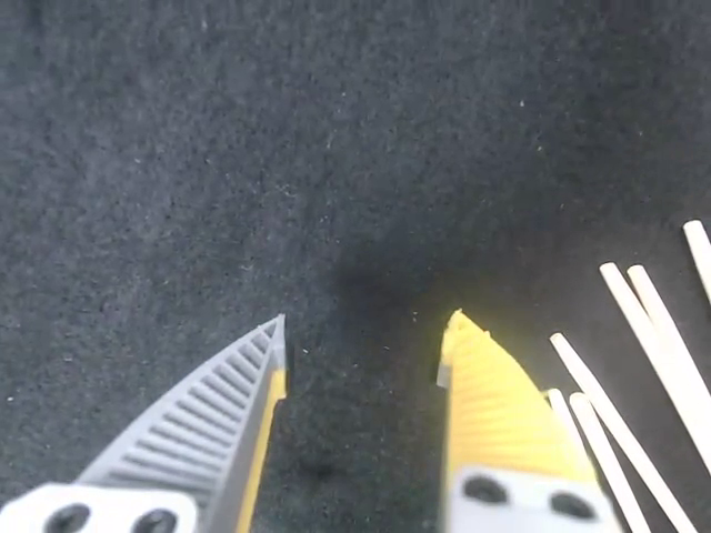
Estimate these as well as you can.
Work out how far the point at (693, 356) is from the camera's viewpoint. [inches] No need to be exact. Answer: 6 inches
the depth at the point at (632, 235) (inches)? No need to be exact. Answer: 6 inches
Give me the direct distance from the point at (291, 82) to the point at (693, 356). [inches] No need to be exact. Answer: 6 inches
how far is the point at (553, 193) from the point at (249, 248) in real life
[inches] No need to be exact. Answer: 3 inches
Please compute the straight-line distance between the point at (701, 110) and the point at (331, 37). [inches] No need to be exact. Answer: 4 inches
